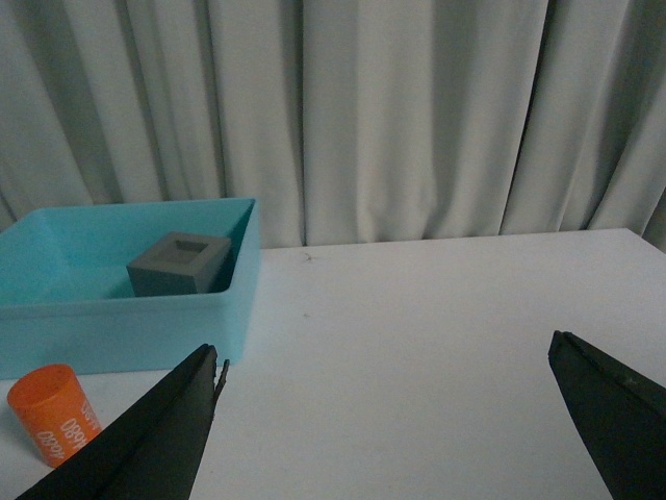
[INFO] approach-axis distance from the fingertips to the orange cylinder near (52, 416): 14.6 cm.
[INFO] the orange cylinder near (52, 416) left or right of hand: Left.
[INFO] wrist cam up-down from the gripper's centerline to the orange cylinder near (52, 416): 21.0 cm down.
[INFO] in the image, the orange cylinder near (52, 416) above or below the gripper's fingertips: Below.
